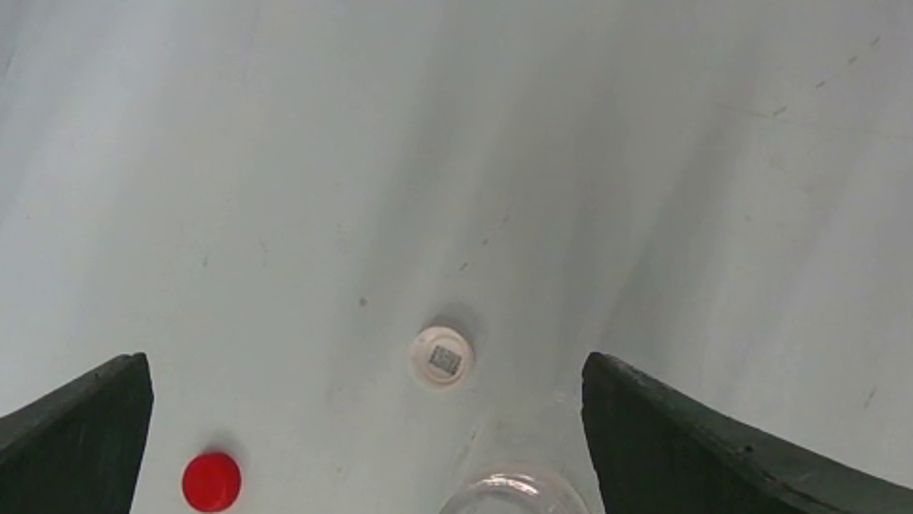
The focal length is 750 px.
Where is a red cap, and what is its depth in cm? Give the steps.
Location: (212, 474)
Edge pixels: (212, 452), (212, 513)
Size in pixels = 513 - 452 = 61 px
Physical size ~ 3.2 cm
Distance = focal length * physical size / size in pixels = 750 * 3.2 / 61 = 39.3 cm
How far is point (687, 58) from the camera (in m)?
0.348
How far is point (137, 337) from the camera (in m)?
0.452
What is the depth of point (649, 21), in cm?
35.8
